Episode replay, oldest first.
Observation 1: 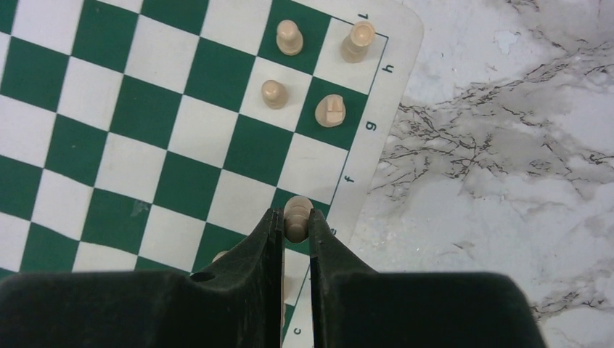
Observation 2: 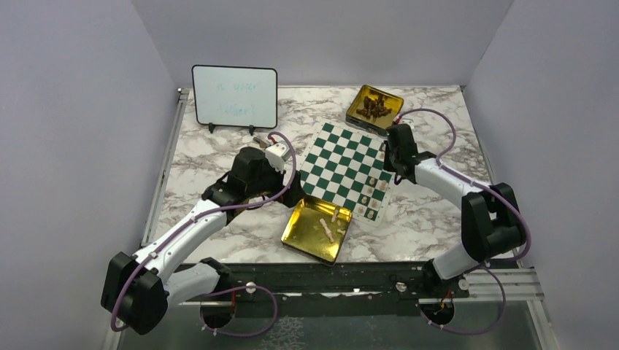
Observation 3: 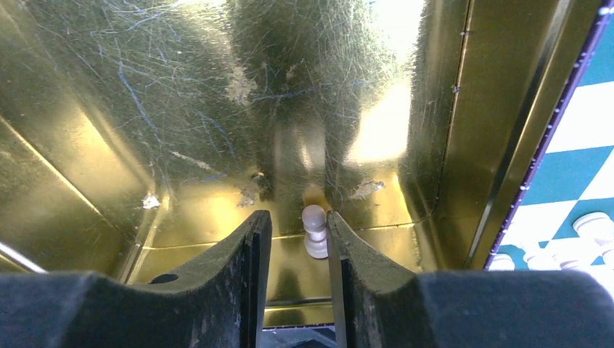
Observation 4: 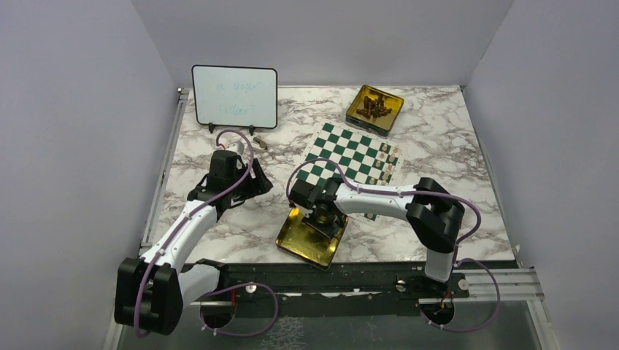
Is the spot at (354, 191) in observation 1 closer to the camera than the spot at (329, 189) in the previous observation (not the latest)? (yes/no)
no
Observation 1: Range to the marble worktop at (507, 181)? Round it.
21 centimeters
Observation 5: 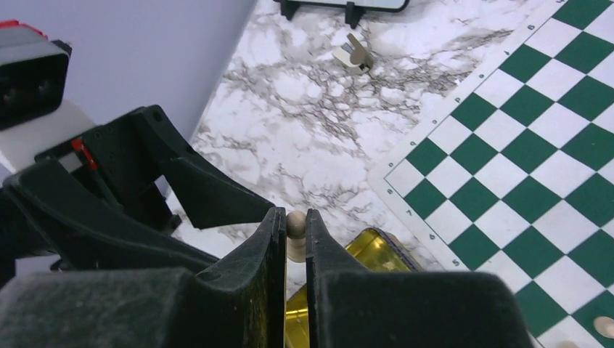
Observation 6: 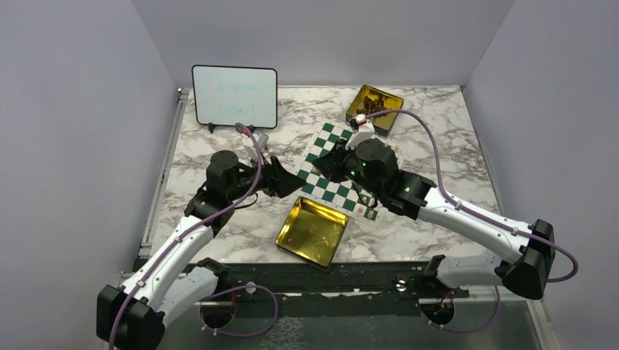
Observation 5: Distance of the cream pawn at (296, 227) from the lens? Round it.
12 centimeters
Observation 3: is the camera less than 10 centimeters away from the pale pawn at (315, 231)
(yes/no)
no
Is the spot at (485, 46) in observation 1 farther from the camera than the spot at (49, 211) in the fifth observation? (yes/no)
yes
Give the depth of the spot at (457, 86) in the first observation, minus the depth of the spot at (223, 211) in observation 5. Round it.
-4 centimeters
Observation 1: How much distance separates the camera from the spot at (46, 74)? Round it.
20 centimeters
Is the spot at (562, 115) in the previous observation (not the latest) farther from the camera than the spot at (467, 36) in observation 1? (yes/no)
yes
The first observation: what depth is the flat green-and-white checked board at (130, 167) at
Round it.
20 centimeters
